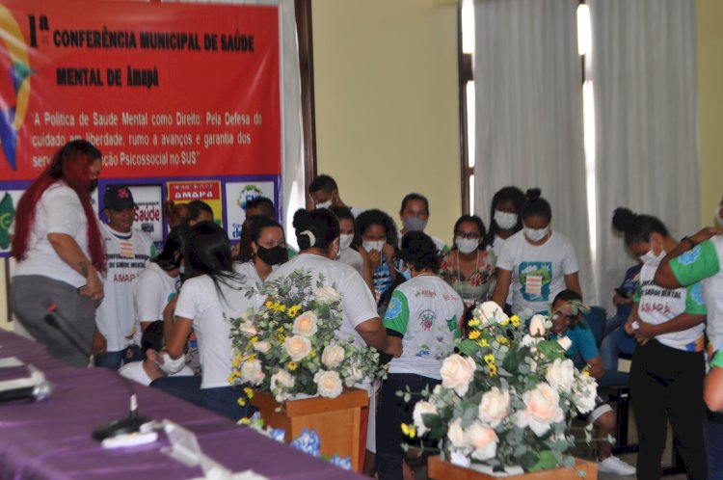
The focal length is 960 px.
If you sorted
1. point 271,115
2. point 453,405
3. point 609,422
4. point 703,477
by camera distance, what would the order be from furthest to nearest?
point 271,115 > point 609,422 > point 703,477 > point 453,405

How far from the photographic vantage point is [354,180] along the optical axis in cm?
723

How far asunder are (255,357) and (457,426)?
131 centimetres

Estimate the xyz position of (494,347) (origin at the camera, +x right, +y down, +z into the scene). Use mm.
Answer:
(351, 285, 2533)

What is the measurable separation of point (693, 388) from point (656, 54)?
3.51 m

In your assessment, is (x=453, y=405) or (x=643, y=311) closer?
(x=453, y=405)

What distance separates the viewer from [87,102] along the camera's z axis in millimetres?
6277

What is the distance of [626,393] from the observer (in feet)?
18.7

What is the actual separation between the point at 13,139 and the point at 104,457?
466 cm

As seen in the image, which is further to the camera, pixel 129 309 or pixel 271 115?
pixel 271 115

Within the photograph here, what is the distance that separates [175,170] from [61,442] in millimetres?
4667

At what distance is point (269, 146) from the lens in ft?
22.3

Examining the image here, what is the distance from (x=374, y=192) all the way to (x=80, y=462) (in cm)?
552

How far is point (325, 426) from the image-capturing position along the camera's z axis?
11.5 feet

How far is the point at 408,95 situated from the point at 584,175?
4.90 ft

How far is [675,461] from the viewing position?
525 centimetres

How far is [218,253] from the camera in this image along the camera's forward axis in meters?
3.71

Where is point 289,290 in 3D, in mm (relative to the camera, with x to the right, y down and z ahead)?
(-273, 192, 3631)

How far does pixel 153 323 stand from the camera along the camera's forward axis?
4.39 m

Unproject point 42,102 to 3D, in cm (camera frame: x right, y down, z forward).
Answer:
(-206, -89, 616)

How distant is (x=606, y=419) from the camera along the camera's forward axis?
5.05 metres

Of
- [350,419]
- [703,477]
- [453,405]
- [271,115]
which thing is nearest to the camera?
[453,405]

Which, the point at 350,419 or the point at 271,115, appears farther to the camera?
the point at 271,115
